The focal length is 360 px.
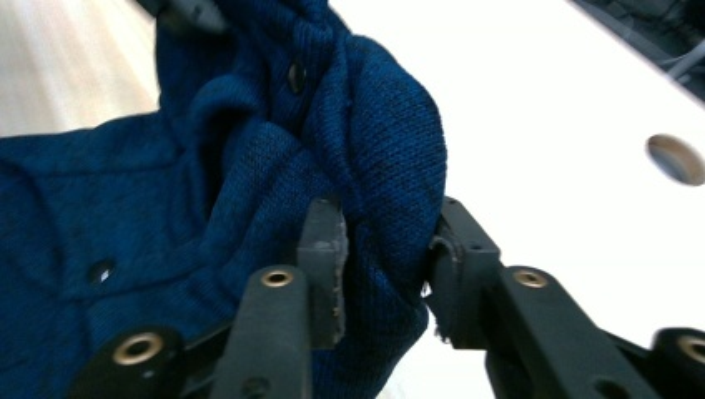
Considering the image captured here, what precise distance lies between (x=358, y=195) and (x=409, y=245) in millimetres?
18

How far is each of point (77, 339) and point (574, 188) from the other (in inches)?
12.00

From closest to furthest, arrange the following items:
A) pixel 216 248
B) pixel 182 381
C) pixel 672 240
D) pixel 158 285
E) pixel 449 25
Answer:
pixel 182 381 → pixel 216 248 → pixel 158 285 → pixel 672 240 → pixel 449 25

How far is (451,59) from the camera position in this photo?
0.303 meters

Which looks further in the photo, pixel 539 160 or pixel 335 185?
pixel 539 160

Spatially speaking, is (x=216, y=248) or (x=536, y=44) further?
(x=536, y=44)

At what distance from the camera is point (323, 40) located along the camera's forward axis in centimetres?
10.6

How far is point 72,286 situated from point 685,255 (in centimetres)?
36.6

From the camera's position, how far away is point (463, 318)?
77mm

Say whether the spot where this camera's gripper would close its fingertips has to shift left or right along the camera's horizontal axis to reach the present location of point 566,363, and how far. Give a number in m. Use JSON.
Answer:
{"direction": "right", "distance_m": 0.021}

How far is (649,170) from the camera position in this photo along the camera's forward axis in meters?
0.276

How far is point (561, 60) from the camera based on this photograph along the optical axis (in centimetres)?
32.6

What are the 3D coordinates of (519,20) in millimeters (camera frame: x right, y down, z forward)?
(162, -172, 347)

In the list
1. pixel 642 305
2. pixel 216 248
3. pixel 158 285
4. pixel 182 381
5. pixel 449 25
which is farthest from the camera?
pixel 449 25

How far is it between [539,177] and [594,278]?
7.5cm

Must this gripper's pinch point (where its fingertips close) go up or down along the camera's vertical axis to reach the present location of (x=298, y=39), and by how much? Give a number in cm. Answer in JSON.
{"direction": "up", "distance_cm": 5.6}

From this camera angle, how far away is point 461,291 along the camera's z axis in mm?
76

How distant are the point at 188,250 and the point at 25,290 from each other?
7.5 centimetres

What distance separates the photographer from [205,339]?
6.5 centimetres

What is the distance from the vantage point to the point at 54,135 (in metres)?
0.209

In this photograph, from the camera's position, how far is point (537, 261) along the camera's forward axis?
222mm

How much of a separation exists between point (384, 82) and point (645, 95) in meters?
0.349

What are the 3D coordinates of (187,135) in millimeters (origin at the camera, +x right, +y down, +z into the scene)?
(-91, -35, 199)

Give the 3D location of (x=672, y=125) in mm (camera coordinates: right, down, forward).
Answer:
(274, -63, 306)

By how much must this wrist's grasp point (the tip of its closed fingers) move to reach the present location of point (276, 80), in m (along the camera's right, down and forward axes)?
(-0.038, -0.052, 0.027)

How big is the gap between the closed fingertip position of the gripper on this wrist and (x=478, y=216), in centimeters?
13.9

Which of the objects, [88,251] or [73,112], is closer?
[88,251]
